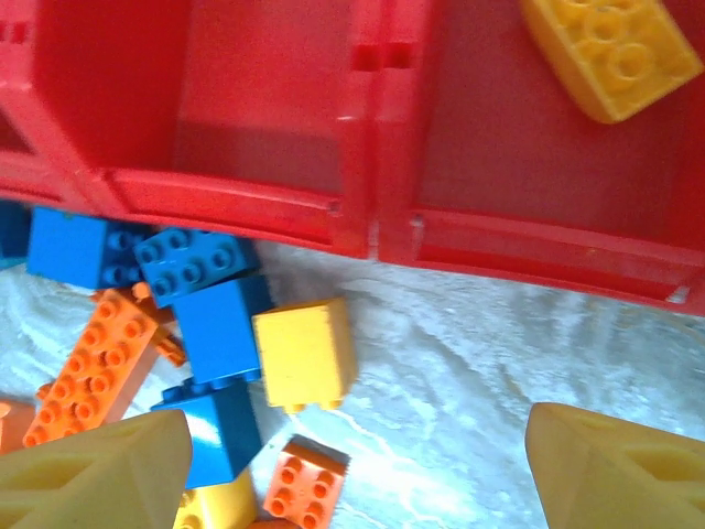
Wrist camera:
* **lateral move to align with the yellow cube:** 2.1 cm to the left
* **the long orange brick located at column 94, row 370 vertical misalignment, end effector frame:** 6.3 cm down
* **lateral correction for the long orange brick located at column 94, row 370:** left
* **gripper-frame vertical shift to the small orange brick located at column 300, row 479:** 10.3 cm down
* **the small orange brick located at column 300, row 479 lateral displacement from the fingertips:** 2.6 cm to the left
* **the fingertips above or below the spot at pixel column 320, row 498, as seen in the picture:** above
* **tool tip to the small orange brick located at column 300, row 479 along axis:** 6.7 cm
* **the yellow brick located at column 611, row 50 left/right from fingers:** 9.2 cm to the right
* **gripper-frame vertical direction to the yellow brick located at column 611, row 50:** up
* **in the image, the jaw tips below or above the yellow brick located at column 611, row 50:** below
